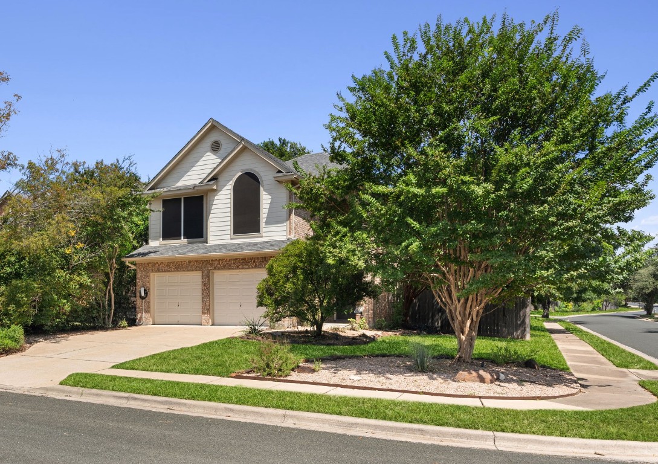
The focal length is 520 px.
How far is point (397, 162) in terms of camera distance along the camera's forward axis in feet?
37.7

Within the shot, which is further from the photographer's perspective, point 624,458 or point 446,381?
point 446,381

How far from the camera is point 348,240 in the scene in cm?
1127

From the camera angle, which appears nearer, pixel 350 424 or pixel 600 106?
pixel 350 424

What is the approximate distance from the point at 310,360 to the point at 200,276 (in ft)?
35.0

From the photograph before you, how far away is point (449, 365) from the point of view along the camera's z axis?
447 inches

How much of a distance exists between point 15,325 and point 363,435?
13800mm

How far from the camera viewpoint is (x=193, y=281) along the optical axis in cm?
2188

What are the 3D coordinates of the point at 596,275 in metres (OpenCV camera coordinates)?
(4.99, 0.82, 9.64)

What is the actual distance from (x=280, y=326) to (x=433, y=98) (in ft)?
37.7

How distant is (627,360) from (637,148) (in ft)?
21.7

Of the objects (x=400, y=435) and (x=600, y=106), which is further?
(x=600, y=106)

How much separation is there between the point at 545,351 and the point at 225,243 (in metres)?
12.6

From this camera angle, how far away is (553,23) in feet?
36.9

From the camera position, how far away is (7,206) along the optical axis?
53.6ft

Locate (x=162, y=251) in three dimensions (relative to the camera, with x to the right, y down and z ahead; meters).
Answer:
(-7.06, 0.83, 21.95)

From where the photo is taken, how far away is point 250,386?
375 inches

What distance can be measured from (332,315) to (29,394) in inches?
337

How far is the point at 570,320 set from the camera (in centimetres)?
3697

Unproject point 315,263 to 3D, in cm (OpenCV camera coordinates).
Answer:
(-40, 94, 1560)

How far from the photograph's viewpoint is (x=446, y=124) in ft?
35.7

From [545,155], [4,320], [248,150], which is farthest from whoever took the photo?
[248,150]

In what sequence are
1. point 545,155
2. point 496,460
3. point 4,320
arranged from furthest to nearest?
point 4,320 → point 545,155 → point 496,460
